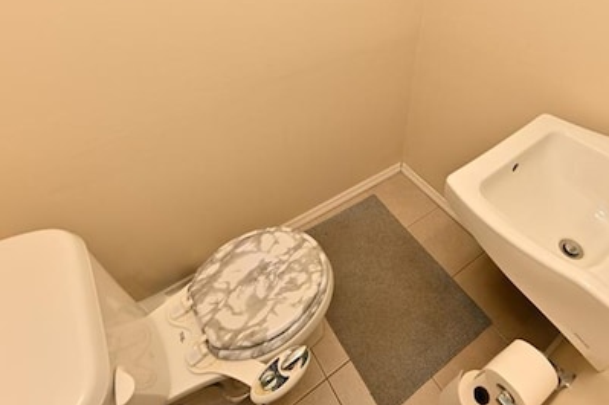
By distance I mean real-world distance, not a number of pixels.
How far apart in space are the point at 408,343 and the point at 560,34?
3.50ft

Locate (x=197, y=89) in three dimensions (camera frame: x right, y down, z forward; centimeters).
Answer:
(-27, -31, 95)

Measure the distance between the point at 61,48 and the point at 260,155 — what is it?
0.58 metres

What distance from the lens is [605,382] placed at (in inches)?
23.0

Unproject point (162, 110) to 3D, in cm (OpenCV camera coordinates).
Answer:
(-35, -24, 94)

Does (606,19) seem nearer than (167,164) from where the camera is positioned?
Yes

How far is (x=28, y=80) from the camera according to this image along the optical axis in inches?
30.3

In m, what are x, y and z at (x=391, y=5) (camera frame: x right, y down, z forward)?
(0.29, -0.65, 1.03)

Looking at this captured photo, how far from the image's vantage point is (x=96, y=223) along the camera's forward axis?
3.46 feet

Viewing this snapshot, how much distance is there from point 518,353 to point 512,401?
8 centimetres

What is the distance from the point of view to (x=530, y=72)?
85 centimetres

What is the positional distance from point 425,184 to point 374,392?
34.3 inches

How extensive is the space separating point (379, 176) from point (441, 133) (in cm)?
42

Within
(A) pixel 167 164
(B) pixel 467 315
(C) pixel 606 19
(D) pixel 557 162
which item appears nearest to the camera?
(C) pixel 606 19

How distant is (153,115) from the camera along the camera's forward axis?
0.94 m

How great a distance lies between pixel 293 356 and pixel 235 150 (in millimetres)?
611

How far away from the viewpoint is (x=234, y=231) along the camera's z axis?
1380mm

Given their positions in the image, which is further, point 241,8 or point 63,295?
point 241,8

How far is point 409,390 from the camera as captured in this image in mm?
1158

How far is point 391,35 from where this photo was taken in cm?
112

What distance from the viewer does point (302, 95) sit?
3.68ft

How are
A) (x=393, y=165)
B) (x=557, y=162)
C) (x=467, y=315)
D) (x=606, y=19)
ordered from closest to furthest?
(x=606, y=19)
(x=557, y=162)
(x=467, y=315)
(x=393, y=165)
